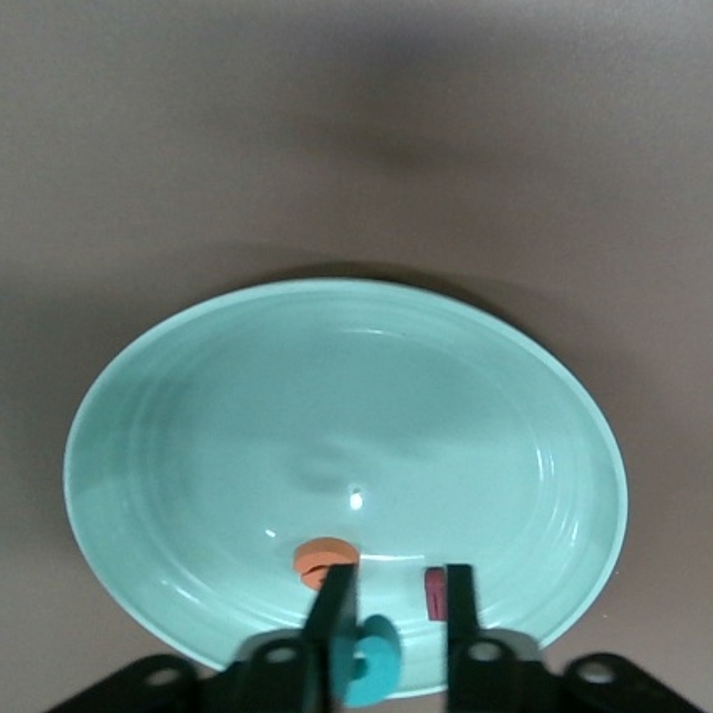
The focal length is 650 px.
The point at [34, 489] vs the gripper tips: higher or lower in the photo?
higher
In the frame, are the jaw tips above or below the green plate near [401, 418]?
below
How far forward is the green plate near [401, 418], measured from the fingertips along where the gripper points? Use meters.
about 0.069 meters
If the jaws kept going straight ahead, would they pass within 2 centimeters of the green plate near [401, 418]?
no
